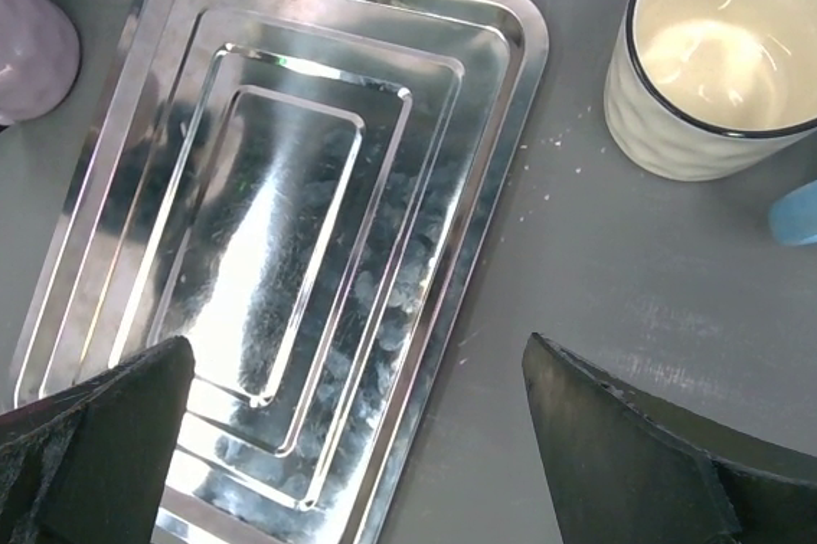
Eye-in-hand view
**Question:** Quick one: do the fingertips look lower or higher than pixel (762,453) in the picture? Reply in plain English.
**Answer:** In the picture, the fingertips appear higher than pixel (762,453).

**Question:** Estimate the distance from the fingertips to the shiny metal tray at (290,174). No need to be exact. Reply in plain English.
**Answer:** Right now, the shiny metal tray at (290,174) is 20 cm from the gripper tips.

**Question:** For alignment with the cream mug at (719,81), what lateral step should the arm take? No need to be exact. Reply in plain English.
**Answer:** To line the gripper up with the cream mug at (719,81), it needs to move 17 cm to the right.

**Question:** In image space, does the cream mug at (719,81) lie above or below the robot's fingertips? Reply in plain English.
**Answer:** The cream mug at (719,81) appears above the robot's fingertips in the image.

